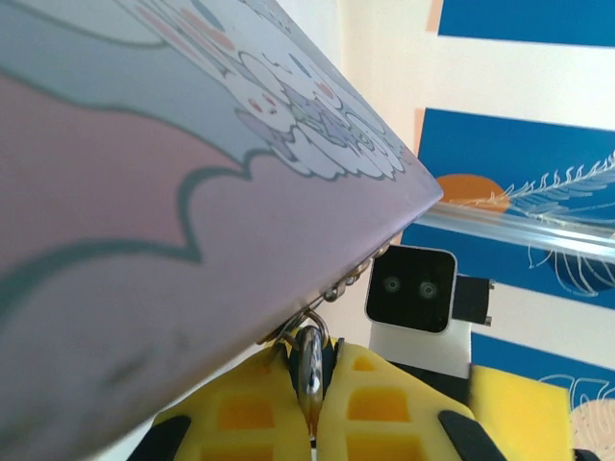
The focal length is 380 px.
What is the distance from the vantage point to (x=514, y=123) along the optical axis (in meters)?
0.59

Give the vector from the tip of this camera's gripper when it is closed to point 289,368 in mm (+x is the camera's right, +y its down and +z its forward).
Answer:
(-6, -5, -12)

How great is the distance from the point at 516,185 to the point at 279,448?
76.1 cm

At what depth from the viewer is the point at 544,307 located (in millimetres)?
709

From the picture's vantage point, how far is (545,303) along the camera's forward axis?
71.3cm

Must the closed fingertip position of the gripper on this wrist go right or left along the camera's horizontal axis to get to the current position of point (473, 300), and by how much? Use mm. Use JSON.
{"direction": "right", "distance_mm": 81}

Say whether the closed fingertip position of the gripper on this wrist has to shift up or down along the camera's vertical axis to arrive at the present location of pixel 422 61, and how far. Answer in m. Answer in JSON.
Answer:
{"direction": "up", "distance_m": 0.279}

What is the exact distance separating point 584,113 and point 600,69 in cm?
7.2

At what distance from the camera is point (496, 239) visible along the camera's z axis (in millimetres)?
791

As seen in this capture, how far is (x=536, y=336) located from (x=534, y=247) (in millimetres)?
187

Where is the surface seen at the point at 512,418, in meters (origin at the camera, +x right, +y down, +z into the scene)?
(0.051, 0.047, 0.093)

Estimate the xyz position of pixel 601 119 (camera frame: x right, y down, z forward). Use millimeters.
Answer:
(420, -158, 537)

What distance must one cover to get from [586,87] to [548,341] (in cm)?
43.5

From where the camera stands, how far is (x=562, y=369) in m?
0.65

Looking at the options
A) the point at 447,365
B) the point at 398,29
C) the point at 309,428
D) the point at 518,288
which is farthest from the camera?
the point at 518,288

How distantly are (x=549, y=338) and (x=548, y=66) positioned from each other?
18.47 inches

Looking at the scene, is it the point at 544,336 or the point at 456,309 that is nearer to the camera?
the point at 456,309

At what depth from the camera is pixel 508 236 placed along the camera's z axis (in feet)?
2.56

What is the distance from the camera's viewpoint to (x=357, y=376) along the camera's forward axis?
76 mm

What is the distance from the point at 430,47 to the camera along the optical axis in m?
0.53

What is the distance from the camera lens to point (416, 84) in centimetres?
58.0

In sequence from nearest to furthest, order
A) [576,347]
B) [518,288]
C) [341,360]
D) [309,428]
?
[309,428] → [341,360] → [576,347] → [518,288]

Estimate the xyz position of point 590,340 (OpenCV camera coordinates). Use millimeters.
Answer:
(506, 198, 670)

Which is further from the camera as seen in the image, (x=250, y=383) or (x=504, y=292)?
(x=504, y=292)

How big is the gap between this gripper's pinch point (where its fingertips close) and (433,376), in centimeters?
10.5

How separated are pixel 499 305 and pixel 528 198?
0.21 meters
